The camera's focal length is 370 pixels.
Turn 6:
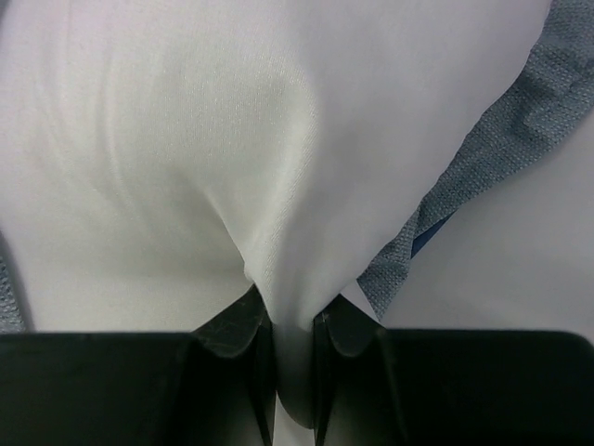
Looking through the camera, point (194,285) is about 22.3 centimeters away.
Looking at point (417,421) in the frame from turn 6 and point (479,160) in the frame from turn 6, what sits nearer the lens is point (417,421) in the frame from turn 6.
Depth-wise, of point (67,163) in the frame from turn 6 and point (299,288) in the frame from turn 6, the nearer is point (299,288) in the frame from turn 6.
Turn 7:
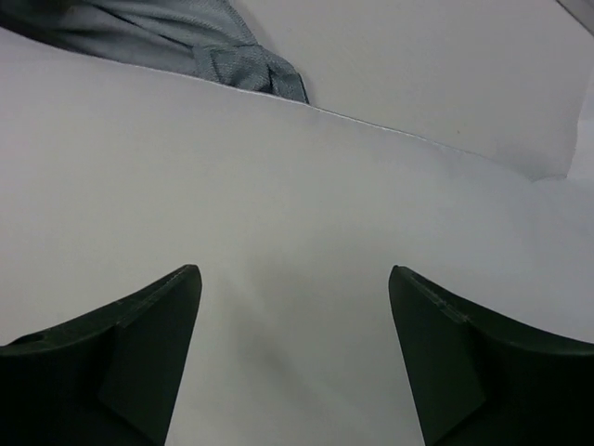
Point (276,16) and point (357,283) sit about 29.5 centimeters from each other.
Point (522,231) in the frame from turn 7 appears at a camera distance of 37.6 centimeters.
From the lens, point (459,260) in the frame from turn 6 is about 22.8 centimeters away.
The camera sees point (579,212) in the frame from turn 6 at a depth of 21.6 centimeters.
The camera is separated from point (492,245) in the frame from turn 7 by 37.6 centimeters.
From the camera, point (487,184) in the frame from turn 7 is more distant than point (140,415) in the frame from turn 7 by 28.3 centimeters.
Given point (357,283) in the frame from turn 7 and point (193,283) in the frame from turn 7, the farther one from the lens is point (357,283) in the frame from turn 7.
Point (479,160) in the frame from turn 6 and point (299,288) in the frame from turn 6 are 16.4 centimeters apart.
